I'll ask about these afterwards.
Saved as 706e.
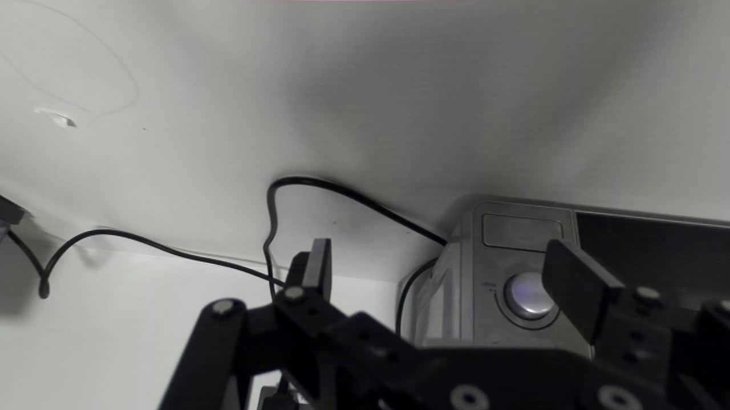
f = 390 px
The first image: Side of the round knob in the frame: right.
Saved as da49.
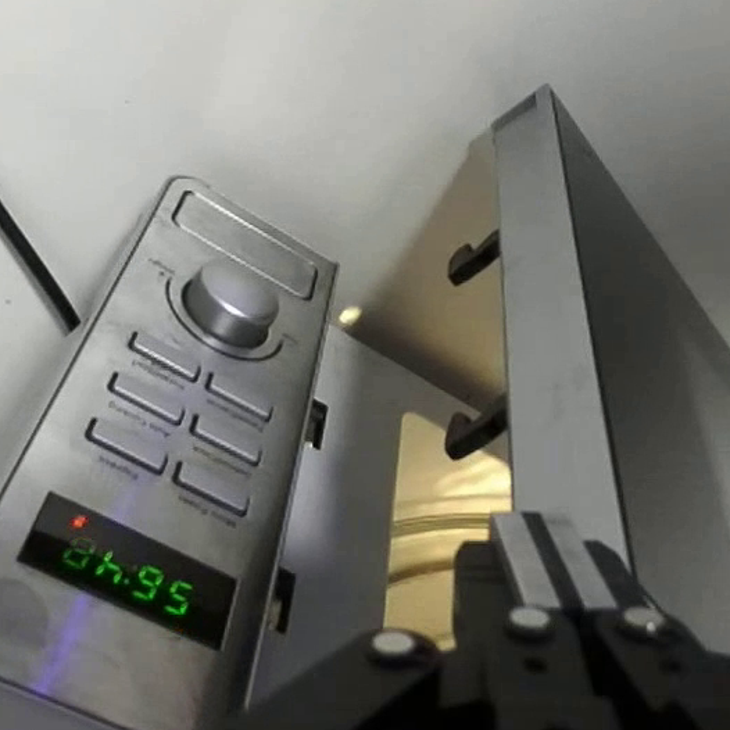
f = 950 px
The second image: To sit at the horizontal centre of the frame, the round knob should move right.
